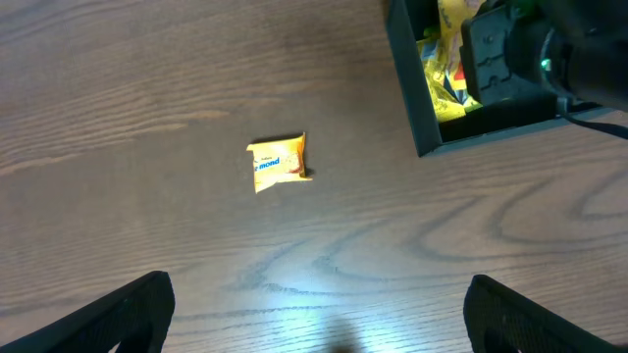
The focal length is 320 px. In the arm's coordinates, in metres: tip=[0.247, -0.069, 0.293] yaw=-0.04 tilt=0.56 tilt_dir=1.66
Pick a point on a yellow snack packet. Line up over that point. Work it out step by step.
Yellow snack packet: pixel (278, 155)
Spot straight below the gripper: (334, 227)
Error right in the image ≈ -0.068 m
Error up in the image ≈ 0.086 m
Image right, in the arm's axes = (cos(yaw), sin(yaw)) = (cos(-0.04), sin(-0.04)) = (0.999, -0.040)
Image up, in the arm's axes = (-sin(yaw), cos(yaw)) = (0.040, 0.999)
Move = error right × image right + error up × image up = -0.068 × (0.999, -0.040) + 0.086 × (0.040, 0.999) = (-0.064, 0.089) m
Target = tip + move = (0.247, -0.069) + (-0.064, 0.089) = (0.183, 0.020) m
Length of the move = √((-0.064)² + 0.089²) = 0.110 m
Lined up already (within 0.02 m)? 0.110 ≥ 0.02, so no
